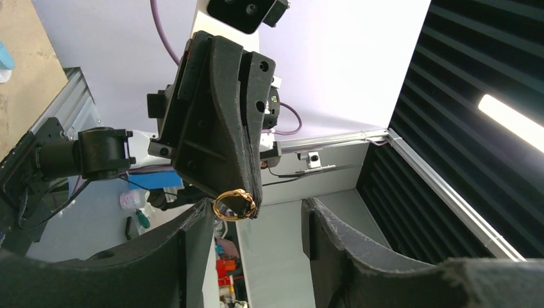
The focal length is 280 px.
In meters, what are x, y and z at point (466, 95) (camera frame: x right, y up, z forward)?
(1.602, 0.516, 2.293)

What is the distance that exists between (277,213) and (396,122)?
1.783 meters

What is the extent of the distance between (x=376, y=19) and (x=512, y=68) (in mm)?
1883

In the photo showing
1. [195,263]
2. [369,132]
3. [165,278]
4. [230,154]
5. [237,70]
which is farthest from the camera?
[369,132]

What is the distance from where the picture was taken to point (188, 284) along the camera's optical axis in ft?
0.299

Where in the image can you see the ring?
(233, 205)

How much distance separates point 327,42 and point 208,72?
632mm

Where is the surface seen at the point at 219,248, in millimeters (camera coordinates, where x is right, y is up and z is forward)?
(-623, -1002, 3001)

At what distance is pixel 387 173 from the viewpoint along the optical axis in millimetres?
3370

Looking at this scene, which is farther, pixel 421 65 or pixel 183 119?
pixel 421 65

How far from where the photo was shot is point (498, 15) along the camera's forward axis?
2.001 meters

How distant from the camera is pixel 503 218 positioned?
6.937ft

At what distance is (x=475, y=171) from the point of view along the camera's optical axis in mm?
2346

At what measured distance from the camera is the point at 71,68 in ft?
2.135

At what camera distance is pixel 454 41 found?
7.654 feet

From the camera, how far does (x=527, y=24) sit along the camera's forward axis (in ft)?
6.058

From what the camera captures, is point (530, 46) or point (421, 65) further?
point (421, 65)

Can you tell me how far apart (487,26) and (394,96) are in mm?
1843
